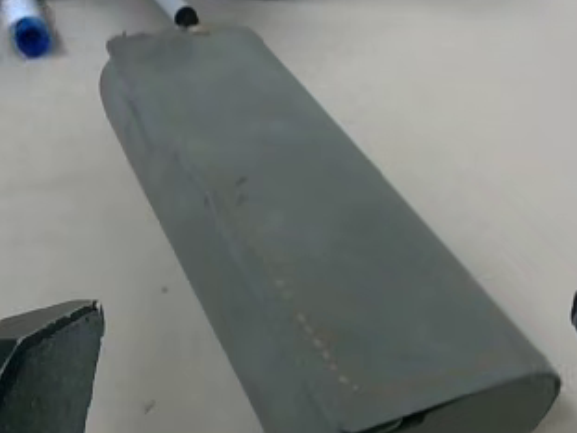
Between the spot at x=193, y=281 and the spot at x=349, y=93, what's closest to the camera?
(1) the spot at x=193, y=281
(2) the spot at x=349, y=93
(1)
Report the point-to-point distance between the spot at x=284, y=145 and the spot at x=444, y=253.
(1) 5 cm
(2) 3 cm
(1)
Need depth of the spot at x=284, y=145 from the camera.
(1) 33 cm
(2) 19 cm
(2)
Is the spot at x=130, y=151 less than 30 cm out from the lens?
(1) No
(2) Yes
(2)
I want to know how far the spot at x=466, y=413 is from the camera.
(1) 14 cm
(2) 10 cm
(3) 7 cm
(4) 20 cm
(1)
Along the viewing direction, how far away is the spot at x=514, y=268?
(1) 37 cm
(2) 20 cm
(2)
